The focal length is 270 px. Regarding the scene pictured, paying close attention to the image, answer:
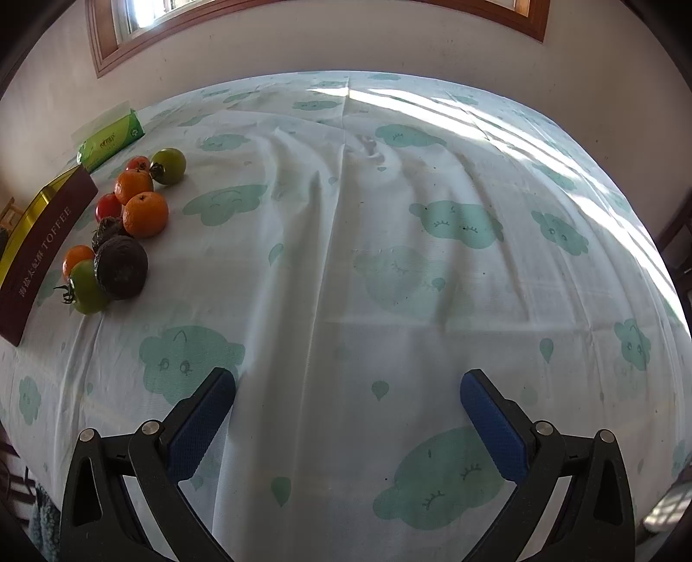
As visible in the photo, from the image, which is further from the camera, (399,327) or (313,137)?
(313,137)

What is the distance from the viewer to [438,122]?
261mm

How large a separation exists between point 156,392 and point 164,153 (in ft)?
0.660

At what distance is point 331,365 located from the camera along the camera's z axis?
11.5cm

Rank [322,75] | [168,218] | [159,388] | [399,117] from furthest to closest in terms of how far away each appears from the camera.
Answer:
[322,75] > [399,117] > [168,218] > [159,388]

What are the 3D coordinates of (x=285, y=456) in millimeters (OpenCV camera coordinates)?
(-25, 67, 93)

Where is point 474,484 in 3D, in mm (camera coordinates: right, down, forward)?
(55, 83, 84)

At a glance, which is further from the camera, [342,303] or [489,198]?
[489,198]

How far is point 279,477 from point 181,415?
48 millimetres

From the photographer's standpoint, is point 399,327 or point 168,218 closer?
point 399,327

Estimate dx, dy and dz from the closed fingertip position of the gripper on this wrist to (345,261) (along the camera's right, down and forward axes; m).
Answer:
(-0.002, -0.054, 0.015)

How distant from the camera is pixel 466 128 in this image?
260mm

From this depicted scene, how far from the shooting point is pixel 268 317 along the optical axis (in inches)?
4.98

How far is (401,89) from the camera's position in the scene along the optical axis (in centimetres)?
34.2

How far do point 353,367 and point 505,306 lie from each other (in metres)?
0.091

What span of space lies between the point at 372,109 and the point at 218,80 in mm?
690

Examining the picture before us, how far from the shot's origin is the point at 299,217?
0.532 feet

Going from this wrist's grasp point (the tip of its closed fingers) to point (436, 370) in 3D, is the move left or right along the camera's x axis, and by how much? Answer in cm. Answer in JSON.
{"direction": "right", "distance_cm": 3.9}

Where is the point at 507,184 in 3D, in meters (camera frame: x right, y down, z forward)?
(0.146, -0.099, 0.196)

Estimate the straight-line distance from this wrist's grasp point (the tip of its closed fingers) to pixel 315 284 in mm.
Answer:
45

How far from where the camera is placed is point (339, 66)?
55.2cm

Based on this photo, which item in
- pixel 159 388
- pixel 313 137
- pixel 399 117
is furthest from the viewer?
pixel 399 117

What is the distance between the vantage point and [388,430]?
99mm

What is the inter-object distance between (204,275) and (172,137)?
0.290 meters

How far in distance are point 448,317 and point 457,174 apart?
5.38 inches

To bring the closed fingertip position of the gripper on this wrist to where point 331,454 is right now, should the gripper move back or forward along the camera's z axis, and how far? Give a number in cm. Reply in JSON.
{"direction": "back", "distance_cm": 3.5}

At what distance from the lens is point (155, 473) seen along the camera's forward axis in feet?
0.139
